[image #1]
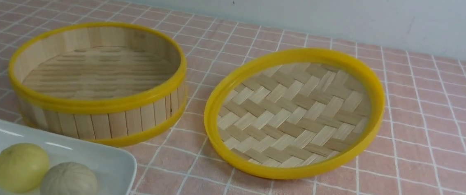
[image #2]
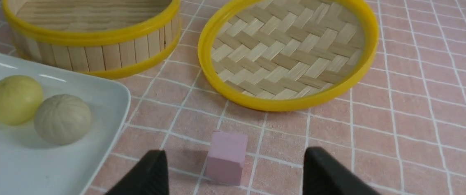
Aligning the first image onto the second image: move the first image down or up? Up
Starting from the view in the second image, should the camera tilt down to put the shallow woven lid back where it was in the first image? No
